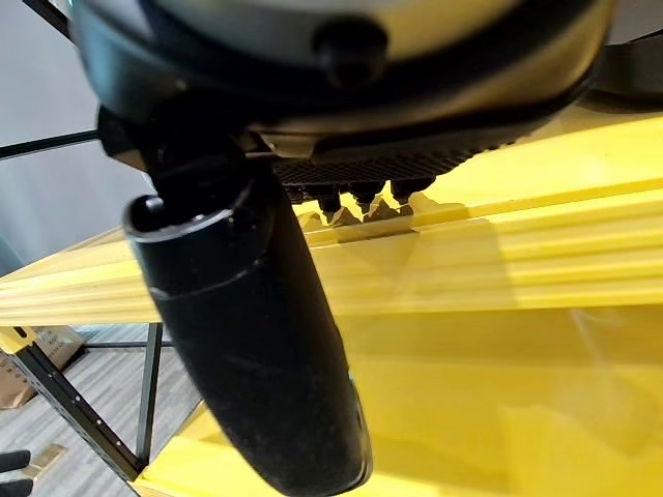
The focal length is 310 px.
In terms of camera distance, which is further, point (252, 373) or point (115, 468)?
point (115, 468)

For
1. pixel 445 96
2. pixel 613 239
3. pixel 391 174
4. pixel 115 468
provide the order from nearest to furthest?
pixel 445 96 → pixel 391 174 → pixel 613 239 → pixel 115 468

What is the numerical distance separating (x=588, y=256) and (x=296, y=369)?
0.129m

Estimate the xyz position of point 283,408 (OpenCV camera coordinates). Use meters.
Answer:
(-0.012, 0.037, 0.078)

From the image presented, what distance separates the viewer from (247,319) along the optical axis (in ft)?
0.217

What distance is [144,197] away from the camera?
67 mm

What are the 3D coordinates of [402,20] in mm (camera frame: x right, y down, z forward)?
(10, -34, 45)

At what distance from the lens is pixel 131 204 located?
66mm

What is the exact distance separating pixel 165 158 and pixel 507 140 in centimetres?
6.7

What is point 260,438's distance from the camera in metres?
0.080

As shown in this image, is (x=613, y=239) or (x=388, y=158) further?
(x=613, y=239)

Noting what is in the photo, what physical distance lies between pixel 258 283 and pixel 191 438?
0.683 metres

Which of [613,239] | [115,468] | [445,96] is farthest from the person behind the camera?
[115,468]

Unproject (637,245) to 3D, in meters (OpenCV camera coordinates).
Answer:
(0.121, -0.005, 0.122)

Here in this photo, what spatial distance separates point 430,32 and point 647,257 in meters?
0.139

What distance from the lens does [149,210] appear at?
0.065 metres

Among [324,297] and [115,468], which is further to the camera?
[115,468]

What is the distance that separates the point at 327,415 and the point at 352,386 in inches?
0.47

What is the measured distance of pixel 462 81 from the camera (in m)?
0.050

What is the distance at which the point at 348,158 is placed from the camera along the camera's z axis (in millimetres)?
68

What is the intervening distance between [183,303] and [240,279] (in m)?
0.013

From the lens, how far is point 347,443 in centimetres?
8.8

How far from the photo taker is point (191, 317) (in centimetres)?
6.5
